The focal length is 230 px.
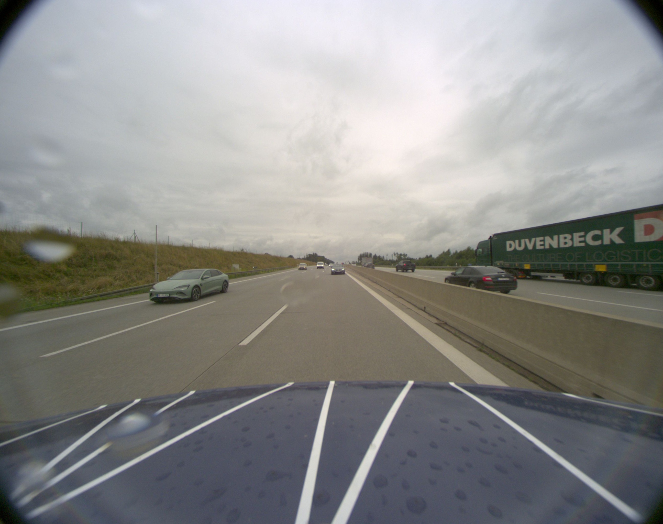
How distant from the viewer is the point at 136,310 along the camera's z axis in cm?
952

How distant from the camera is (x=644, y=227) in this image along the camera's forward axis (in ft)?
37.0

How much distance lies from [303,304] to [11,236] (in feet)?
66.1

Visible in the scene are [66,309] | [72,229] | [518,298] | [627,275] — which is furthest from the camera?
[72,229]

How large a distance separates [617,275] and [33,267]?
109ft

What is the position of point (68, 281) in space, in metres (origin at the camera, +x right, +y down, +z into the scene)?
(-16.33, 1.06, 14.38)

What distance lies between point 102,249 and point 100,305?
39.2ft

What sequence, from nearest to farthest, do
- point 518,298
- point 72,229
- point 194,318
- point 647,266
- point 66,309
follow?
1. point 194,318
2. point 518,298
3. point 66,309
4. point 647,266
5. point 72,229

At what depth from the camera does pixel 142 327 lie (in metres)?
6.76

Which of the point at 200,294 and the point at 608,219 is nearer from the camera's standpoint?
the point at 200,294

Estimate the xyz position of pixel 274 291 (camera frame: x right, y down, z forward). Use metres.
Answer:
(-3.60, 1.65, 14.35)

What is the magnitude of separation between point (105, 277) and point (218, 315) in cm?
1570

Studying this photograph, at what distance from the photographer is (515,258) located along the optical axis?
19247mm

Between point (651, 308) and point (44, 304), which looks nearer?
point (651, 308)

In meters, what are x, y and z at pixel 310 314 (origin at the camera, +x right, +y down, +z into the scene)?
(-0.72, 1.63, 7.67)

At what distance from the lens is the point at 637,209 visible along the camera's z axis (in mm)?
11557

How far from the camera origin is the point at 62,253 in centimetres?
1618

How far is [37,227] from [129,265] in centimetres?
553

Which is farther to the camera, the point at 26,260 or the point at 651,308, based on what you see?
the point at 26,260

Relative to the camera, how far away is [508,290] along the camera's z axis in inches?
372

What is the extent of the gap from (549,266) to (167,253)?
116 ft

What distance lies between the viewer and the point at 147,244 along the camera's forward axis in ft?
82.5

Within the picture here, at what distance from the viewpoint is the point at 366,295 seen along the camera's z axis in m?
11.1
